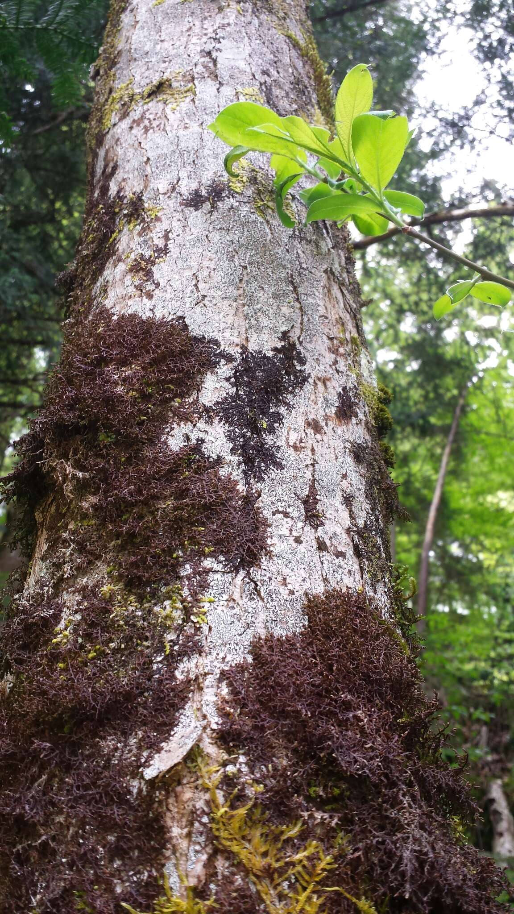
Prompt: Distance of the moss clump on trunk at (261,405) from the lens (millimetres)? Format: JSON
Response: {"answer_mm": 612}

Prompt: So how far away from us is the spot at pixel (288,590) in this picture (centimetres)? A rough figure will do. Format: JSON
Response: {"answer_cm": 54}

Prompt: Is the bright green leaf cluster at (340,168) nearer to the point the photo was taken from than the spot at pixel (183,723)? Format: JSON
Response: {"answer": false}

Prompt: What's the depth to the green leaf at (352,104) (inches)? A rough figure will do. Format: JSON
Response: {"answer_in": 23}

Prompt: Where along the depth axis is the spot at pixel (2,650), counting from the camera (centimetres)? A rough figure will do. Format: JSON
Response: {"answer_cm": 58}

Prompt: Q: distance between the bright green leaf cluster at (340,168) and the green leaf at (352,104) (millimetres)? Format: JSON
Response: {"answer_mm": 50}

